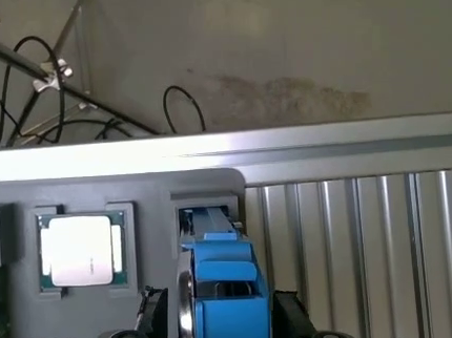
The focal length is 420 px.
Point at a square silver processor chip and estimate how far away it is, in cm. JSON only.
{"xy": [78, 247], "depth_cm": 25.3}
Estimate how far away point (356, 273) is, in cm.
27.4
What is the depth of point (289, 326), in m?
0.119
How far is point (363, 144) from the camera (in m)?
0.278
